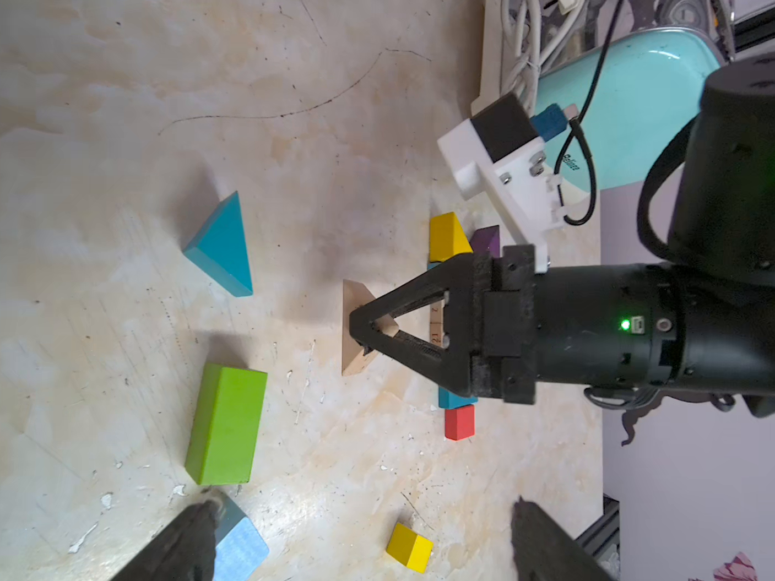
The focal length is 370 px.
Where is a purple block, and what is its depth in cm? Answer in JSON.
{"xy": [483, 235], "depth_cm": 40.3}
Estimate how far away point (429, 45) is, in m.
0.370
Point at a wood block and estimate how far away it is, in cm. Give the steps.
Position in the image: (218, 460)
Edge pixels: (194, 421), (257, 433)
Size in the image = √((257 − 194)² + (433 − 421)²) = 64 px
Physical size ≈ 3.7 cm
Distance = focal length × physical size / size in the image = 370 × 3.7 / 64 = 21.4 cm
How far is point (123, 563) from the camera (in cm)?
19.9
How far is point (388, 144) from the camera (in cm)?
33.0
